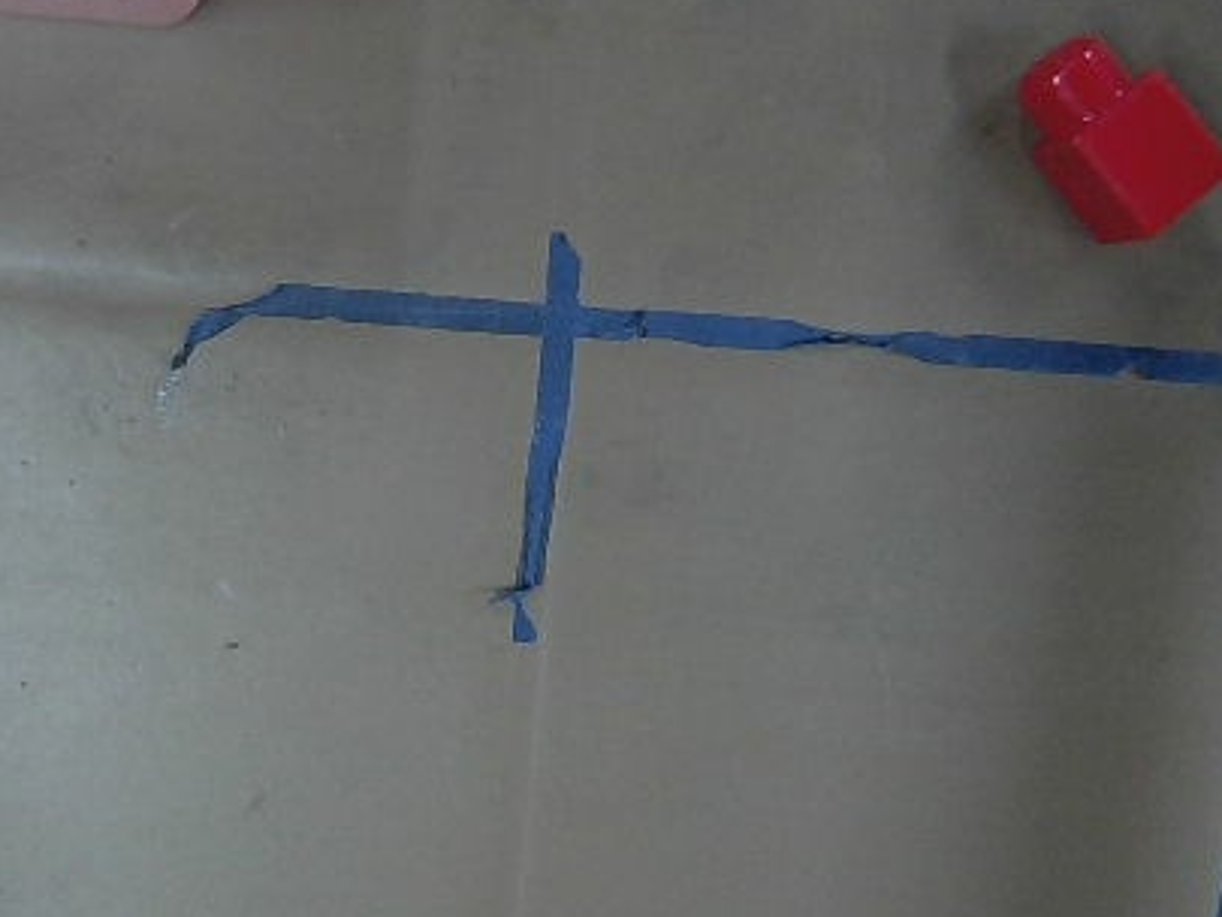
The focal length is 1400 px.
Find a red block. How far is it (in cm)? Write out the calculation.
Position in the image: (1126, 155)
Edge pixels: (1051, 55), (1178, 216)
Apparent size = √((1178 − 1051)² + (216 − 55)²) = 205 px
True size ≈ 5.8 cm
Depth = focal length × true size ÷ apparent size = 1400 × 5.8 ÷ 205 = 39.6 cm
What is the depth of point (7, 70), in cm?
42.2
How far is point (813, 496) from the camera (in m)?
0.441
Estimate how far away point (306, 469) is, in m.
0.439
